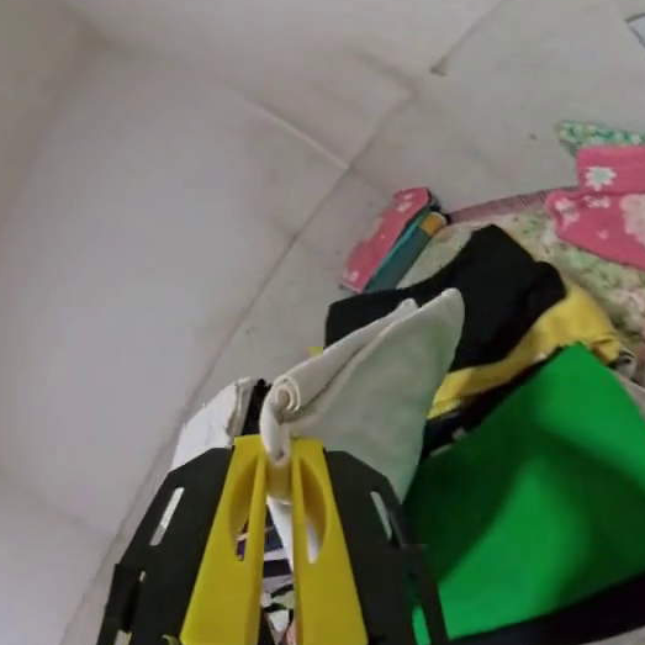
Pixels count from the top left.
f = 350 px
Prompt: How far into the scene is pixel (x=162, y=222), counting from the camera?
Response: Somewhere near 64.8in.

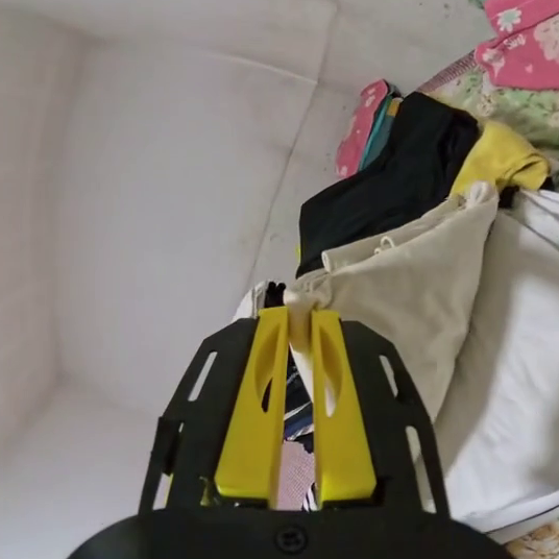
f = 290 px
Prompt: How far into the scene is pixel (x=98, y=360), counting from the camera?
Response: Somewhere near 85.1in.

